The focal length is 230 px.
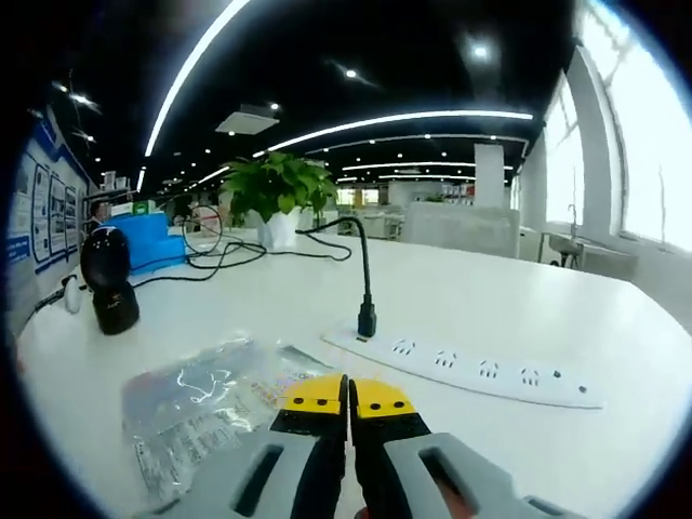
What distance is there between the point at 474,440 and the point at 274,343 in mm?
193

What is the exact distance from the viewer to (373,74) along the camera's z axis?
7.511 ft

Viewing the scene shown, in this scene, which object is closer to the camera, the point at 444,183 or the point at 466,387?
the point at 466,387

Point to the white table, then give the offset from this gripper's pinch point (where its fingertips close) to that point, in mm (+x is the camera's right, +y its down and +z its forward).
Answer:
(541,324), offset (228, 21, 97)

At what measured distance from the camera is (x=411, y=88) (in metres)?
2.552

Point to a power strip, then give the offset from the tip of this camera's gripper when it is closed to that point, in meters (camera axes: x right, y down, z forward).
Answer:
[466,368], offset (0.083, 0.034, 0.045)

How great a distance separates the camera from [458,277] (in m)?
0.420

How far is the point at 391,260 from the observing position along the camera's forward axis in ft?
1.818

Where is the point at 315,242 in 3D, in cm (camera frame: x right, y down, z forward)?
(-15.3, -8.4, 77.9)

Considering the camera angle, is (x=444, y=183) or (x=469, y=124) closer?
(x=469, y=124)

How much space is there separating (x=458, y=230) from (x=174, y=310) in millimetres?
832

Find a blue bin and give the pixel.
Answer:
(141,240)

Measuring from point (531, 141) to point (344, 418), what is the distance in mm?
5518

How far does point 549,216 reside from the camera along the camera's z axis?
2526 mm

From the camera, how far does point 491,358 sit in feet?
0.592

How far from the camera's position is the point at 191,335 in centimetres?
20.1

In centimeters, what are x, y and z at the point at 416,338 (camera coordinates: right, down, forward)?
(5.9, 7.4, 22.3)

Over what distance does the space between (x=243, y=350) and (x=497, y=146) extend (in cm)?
552.3

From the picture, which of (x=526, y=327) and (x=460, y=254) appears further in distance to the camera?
(x=460, y=254)

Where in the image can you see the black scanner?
[110, 283]

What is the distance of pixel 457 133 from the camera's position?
393.7 cm
